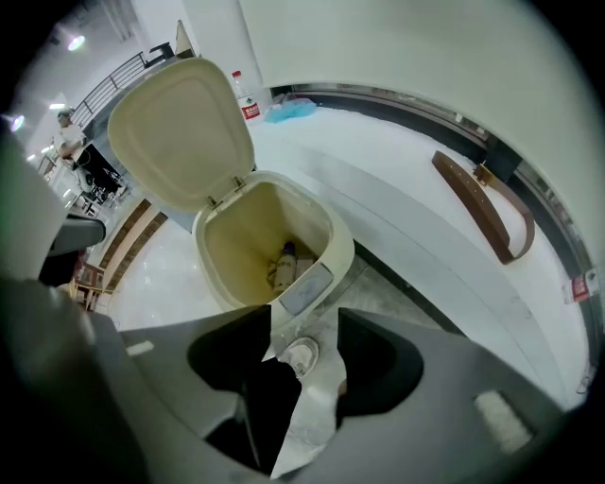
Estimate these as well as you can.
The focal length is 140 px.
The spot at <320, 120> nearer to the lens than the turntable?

not in the image

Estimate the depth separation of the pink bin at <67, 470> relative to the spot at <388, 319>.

pink bin not found

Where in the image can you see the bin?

<336, 236>

